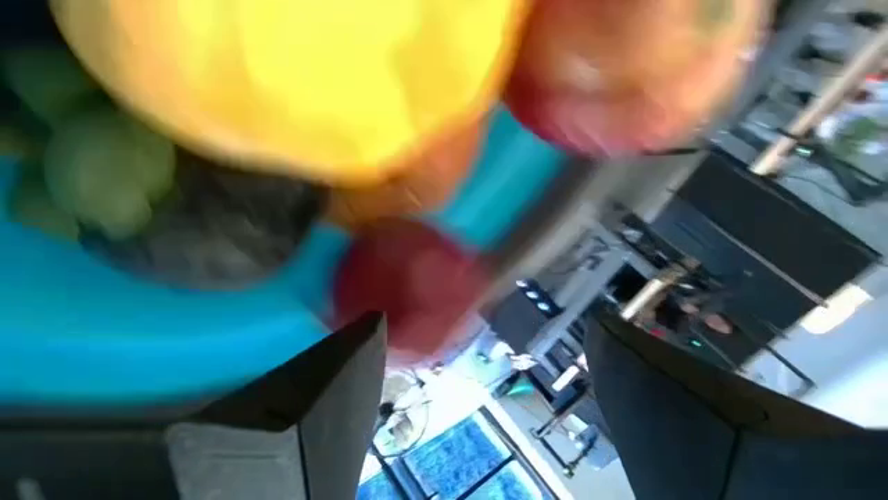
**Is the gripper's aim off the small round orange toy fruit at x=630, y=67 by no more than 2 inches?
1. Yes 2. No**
2

